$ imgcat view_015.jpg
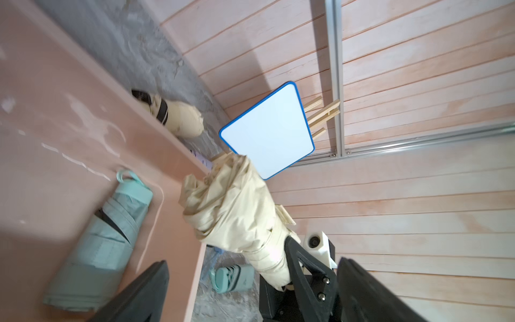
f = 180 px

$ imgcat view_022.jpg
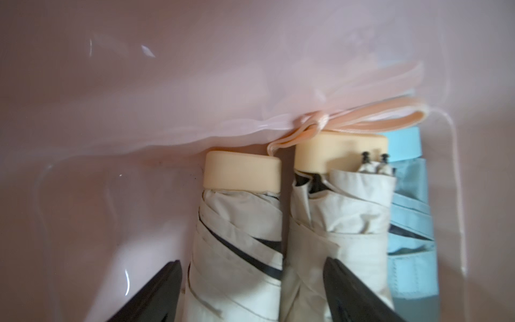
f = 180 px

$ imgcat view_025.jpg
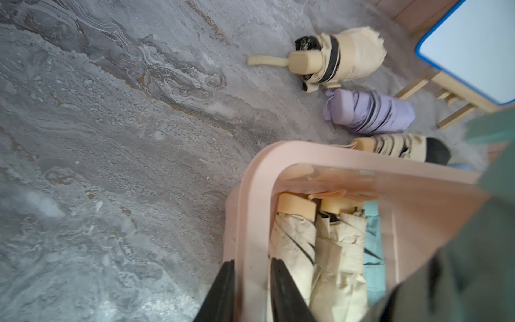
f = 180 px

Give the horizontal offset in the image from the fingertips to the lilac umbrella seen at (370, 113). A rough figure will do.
18 cm right

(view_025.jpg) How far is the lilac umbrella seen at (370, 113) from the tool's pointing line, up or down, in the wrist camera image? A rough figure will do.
3 cm up

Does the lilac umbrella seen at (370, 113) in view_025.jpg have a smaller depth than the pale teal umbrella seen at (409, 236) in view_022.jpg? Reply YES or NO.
NO

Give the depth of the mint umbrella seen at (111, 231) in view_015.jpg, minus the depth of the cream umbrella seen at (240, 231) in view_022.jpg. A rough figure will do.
13 cm

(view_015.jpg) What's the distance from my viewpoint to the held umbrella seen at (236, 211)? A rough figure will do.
16 cm

